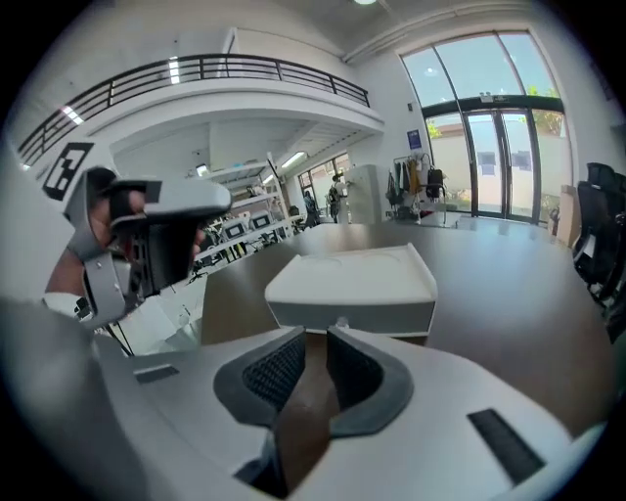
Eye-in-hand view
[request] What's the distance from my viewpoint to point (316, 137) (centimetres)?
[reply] 359.5 cm
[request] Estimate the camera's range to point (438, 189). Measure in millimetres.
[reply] 2753 mm
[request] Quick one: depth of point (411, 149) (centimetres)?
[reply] 297.9 cm
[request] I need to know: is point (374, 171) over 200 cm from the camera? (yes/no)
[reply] yes
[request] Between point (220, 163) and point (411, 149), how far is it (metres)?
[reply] 4.980 m
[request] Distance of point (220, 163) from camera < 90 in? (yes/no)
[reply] no
